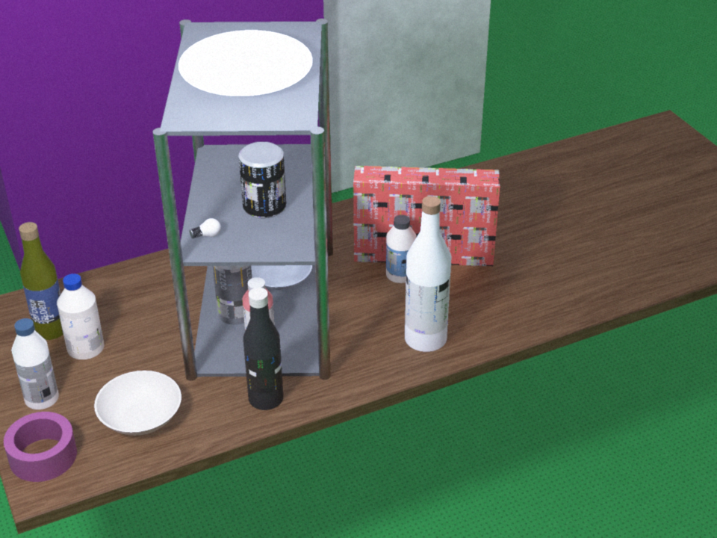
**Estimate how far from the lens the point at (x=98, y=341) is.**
2.09 m

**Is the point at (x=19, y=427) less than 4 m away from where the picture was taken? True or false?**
true

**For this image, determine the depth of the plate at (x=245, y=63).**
1.89 m

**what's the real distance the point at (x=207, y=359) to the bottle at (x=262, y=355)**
0.20 m

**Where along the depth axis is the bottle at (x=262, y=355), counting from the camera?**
1.91 m

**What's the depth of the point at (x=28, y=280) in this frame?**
2.04 m

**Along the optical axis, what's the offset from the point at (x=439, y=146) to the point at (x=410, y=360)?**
-1.61 m

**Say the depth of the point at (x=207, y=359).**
2.07 m

